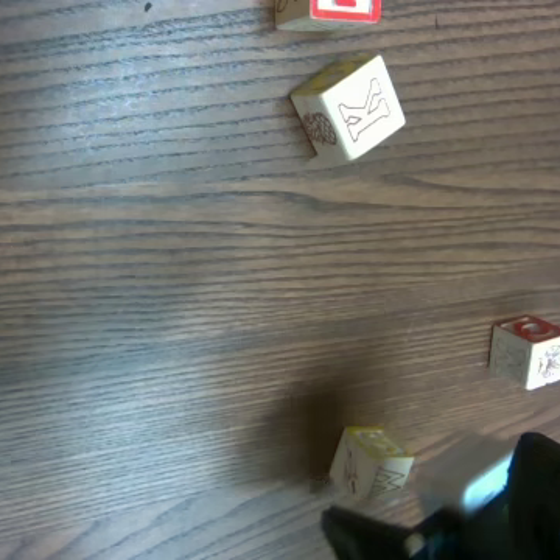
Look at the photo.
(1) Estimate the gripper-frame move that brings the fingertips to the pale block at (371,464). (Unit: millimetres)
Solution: 73 mm right, 135 mm down, 129 mm forward
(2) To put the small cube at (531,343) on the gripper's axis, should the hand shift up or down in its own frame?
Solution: down
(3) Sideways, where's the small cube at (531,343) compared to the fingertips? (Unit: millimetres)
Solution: 165 mm right
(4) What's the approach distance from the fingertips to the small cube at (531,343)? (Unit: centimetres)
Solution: ~17 cm
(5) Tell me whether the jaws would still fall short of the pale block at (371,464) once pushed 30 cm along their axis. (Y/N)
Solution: N
